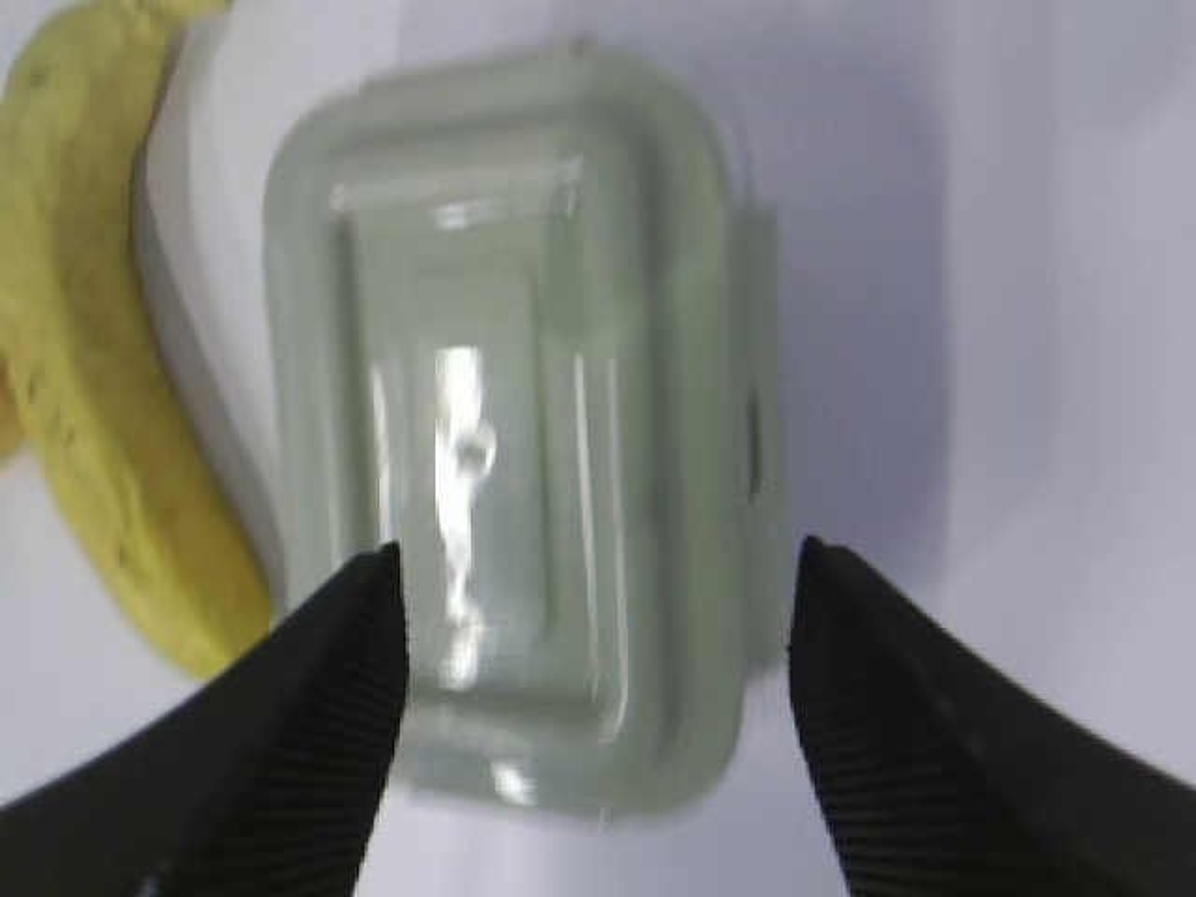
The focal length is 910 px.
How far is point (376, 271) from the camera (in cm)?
18.2
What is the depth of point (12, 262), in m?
0.25
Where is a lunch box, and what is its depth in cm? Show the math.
Pixel: (514, 430)
Edge pixels: (510, 54), (545, 810)
Apparent size = sqrt((545 - 510)**2 + (810 - 54)**2) = 757 px
Actual size ~ 14.9 cm
Depth = focal length * actual size / apparent size = 910 * 14.9 / 757 = 17.9 cm
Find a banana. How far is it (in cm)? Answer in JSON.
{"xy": [113, 393], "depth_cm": 25.6}
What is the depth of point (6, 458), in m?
0.29
